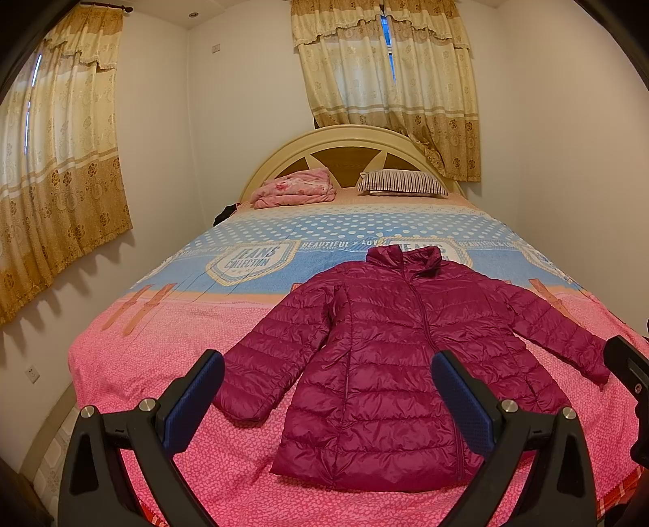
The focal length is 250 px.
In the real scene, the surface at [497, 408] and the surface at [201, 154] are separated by 2.59 metres, point to point.
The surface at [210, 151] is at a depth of 1.93 metres.
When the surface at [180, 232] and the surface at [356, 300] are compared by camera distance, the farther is the surface at [180, 232].
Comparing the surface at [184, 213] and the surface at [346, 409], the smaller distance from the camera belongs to the surface at [346, 409].
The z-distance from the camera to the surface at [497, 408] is 0.06 metres.
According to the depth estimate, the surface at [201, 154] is 1.95 metres from the camera.
